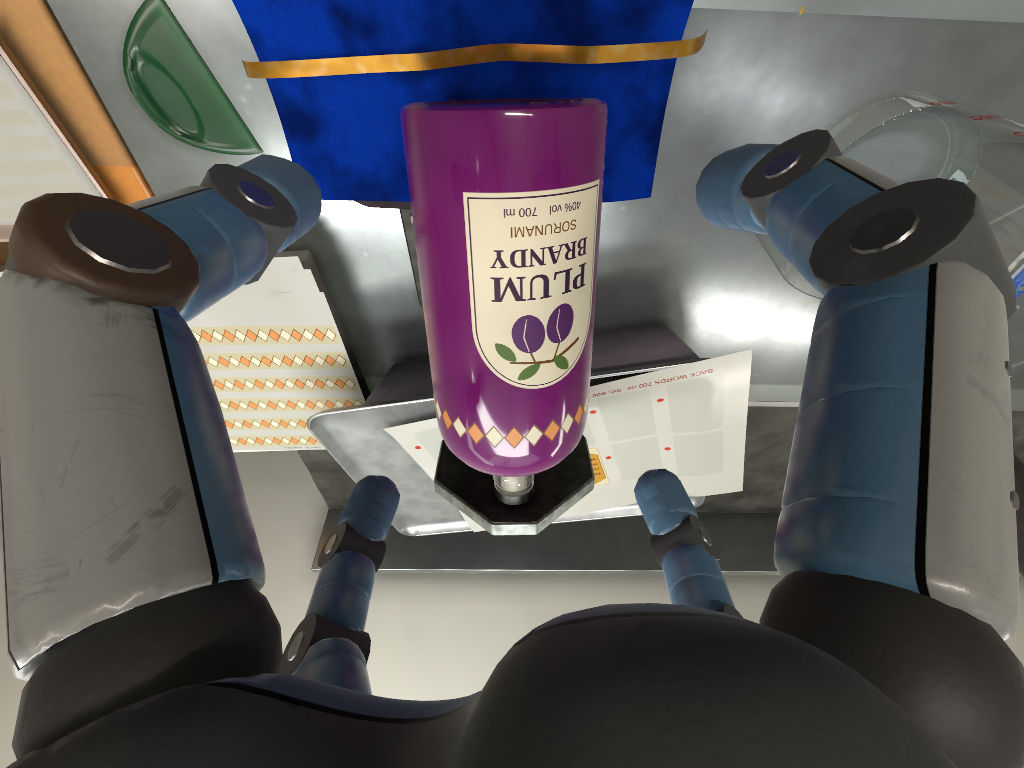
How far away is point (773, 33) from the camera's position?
0.846 ft

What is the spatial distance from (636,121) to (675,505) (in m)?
0.18

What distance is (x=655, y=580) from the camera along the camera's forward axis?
650mm

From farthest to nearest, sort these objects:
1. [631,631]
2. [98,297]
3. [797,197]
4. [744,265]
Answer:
[744,265]
[797,197]
[98,297]
[631,631]

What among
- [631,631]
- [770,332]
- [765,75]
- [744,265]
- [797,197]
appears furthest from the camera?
[770,332]

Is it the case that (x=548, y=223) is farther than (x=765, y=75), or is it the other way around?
(x=765, y=75)

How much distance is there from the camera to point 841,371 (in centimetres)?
6.2

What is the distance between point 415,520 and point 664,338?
0.35 m

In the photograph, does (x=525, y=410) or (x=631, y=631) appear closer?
(x=631, y=631)

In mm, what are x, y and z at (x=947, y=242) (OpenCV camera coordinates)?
(60, -20, 62)

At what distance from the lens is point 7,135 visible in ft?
0.95

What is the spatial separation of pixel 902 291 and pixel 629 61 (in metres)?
0.19

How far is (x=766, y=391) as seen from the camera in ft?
1.59

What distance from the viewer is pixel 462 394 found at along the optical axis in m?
0.21

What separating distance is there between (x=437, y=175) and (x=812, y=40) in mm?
254

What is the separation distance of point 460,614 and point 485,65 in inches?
24.15

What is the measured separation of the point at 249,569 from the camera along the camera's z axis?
0.06m

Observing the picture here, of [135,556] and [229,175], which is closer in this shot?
[135,556]

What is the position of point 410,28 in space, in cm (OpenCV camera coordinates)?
(-4.2, -14.7, 18.7)

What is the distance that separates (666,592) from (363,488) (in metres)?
0.58

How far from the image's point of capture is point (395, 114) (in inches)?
8.30

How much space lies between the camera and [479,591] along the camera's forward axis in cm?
63.1

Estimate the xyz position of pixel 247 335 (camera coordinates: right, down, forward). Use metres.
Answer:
(-0.221, -0.040, 0.376)
